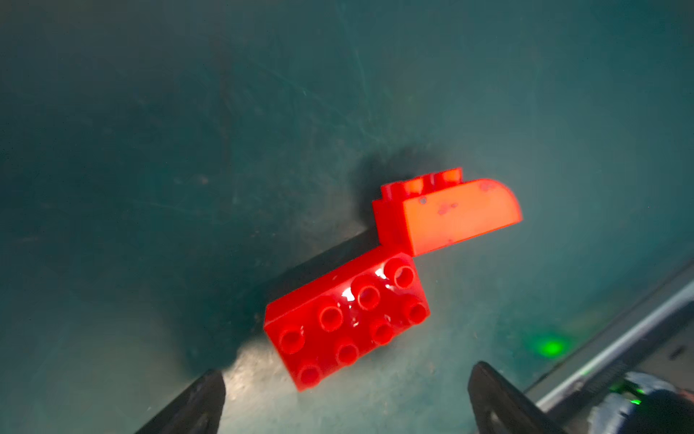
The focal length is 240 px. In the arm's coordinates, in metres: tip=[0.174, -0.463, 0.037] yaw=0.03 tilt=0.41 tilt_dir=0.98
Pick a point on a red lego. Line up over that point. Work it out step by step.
Red lego: pixel (343, 315)
Going straight down, the gripper lands at: (342, 367)
Error right in the picture ≈ 0.001 m
Error up in the picture ≈ 0.019 m
Picture right, in the arm's axes = (cos(yaw), sin(yaw)) = (cos(0.03), sin(0.03)) = (1.000, 0.030)
Picture up, in the arm's axes = (-sin(yaw), cos(yaw)) = (-0.030, 1.000)
Move = error right × picture right + error up × picture up = 0.001 × (1.000, 0.030) + 0.019 × (-0.030, 1.000) = (0.000, 0.019) m
New position = tip + move = (0.174, -0.463) + (0.000, 0.019) = (0.174, -0.444) m
Length of the move = √(0.000² + 0.019²) = 0.019 m
Already lined up (within 0.02 m)? 0.019 < 0.02, so yes
